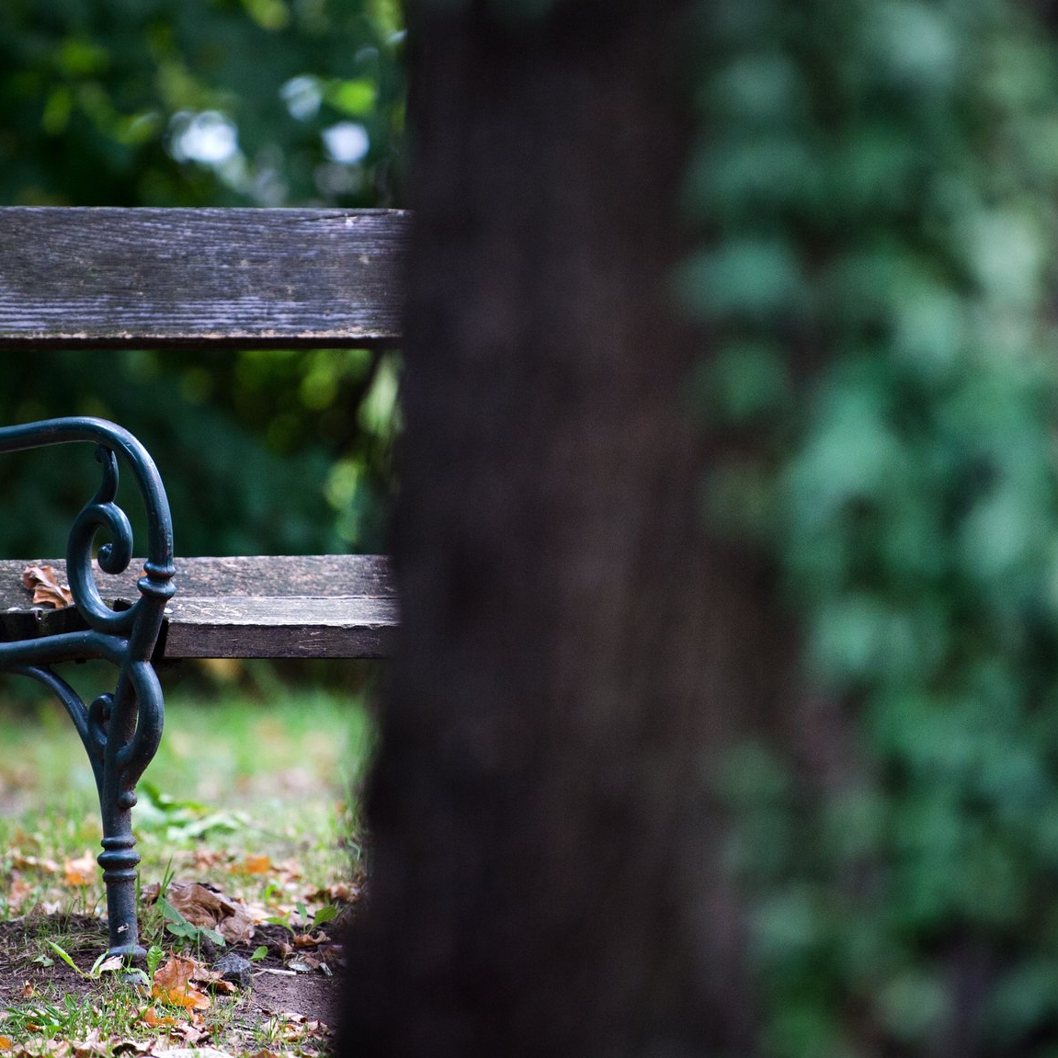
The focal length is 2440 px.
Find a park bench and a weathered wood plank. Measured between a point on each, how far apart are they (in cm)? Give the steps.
Park bench: pixel (109, 599), depth ≈ 261.8 cm
Weathered wood plank: pixel (149, 278), depth ≈ 273.8 cm
Difference in the image plane ≈ 35.8 cm
Depth difference = 273.8 - 261.8 = 12.0 cm
Total distance = √(difference in the image plane² + depth difference²) = √(35.8² + 12.0²) = 37.8 cm
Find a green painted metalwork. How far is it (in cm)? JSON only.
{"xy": [104, 637], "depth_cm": 236.6}
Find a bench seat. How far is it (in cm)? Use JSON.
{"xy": [196, 605], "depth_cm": 249.6}
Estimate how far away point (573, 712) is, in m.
1.718
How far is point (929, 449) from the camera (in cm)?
165.9
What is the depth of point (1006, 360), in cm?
164.7
